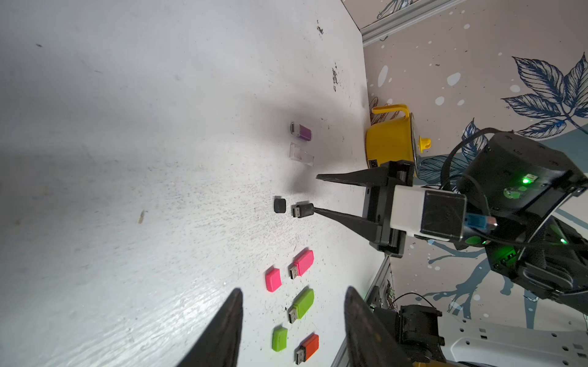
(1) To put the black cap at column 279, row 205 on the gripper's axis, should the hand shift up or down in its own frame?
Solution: down
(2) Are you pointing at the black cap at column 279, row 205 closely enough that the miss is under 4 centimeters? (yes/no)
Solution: no
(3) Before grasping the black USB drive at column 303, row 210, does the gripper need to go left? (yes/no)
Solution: no
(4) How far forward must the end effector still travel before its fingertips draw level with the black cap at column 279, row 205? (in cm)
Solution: 15 centimeters
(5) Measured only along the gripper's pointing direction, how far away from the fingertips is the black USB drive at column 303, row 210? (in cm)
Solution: 18 centimeters
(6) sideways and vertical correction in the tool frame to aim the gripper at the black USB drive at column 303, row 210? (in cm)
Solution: right 2 centimeters, down 8 centimeters
